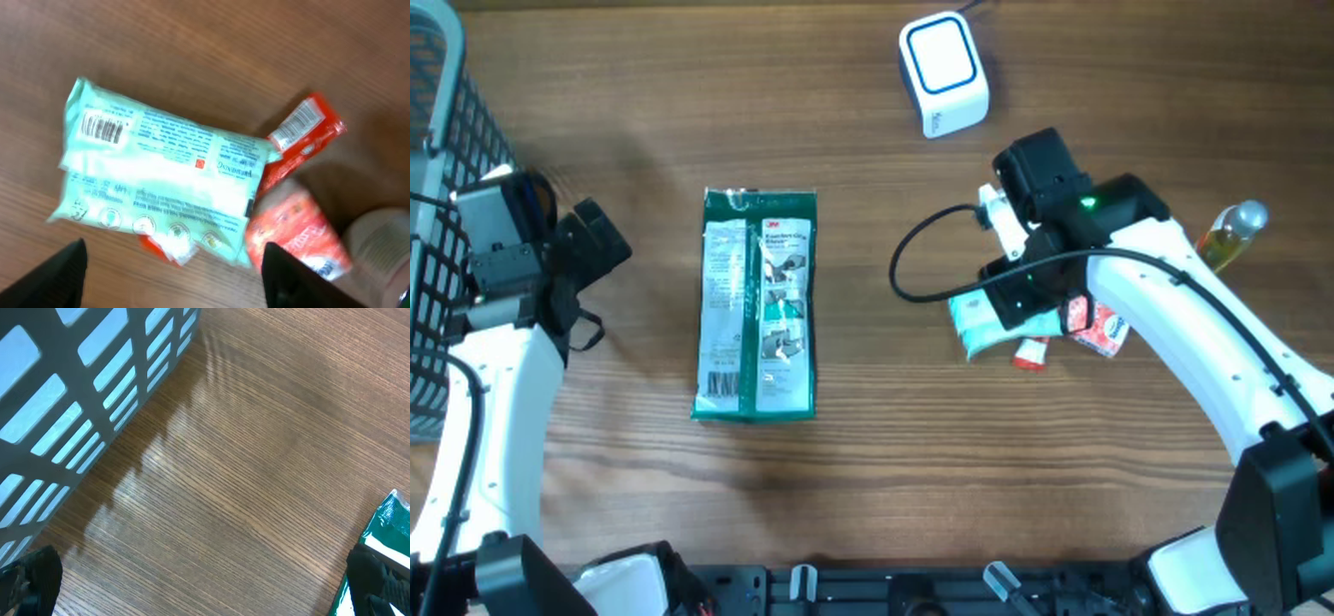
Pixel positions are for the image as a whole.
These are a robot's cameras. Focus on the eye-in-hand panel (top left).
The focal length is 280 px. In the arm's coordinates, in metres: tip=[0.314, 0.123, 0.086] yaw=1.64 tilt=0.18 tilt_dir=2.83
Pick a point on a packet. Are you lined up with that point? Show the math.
Packet: at (159, 171)
Spot straight below the gripper: (167, 187)
Error right in the image ≈ -0.004 m
Error up in the image ≈ 0.009 m
Image right, in the arm's axes = (cos(yaw), sin(yaw)) = (cos(1.64), sin(1.64)) = (-0.069, 0.998)
Image up, in the arm's axes = (-sin(yaw), cos(yaw)) = (-0.998, -0.069)
Move = error right × image right + error up × image up = -0.004 × (-0.069, 0.998) + 0.009 × (-0.998, -0.069) = (-0.009, -0.005) m
Goal = tip + move = (0.314, 0.123) + (-0.009, -0.005) = (0.305, 0.118) m
Distance to move = √((-0.009)² + (-0.005)²) = 0.010 m
Lined up (within 0.02 m)? 0.010 < 0.02, so yes
